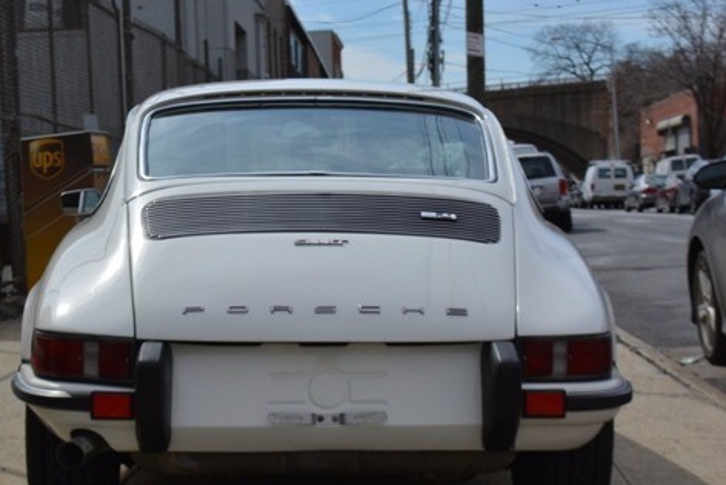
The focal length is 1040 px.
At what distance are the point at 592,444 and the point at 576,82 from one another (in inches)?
2808

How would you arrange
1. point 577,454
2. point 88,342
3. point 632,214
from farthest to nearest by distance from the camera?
1. point 632,214
2. point 577,454
3. point 88,342

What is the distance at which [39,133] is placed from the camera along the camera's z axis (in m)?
12.2

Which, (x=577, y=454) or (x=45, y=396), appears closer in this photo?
(x=45, y=396)

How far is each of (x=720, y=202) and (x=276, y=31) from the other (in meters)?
33.3

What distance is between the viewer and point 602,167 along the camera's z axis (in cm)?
4634

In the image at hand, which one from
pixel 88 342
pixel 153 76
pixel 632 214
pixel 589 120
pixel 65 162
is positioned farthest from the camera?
pixel 589 120

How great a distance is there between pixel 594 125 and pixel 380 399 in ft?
231

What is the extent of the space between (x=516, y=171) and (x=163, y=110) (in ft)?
4.91

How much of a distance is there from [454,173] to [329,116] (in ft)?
1.93

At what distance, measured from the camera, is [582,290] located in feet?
11.5

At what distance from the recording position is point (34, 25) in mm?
12655

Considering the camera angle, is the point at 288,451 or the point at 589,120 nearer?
the point at 288,451

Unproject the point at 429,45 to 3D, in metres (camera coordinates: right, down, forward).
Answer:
(2.52, -7.42, 39.37)

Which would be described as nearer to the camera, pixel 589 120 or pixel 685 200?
pixel 685 200

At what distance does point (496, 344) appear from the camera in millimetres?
3260

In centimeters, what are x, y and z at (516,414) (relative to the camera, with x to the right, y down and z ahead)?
(48, 54, 324)

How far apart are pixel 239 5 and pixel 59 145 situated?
63.6 ft

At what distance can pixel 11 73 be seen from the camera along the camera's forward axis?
1036cm

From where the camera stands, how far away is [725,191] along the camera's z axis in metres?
7.15

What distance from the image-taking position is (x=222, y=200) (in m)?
3.65

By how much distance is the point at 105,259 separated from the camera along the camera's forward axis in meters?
3.48

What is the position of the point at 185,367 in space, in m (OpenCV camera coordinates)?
(-0.56, 0.39, 3.23)
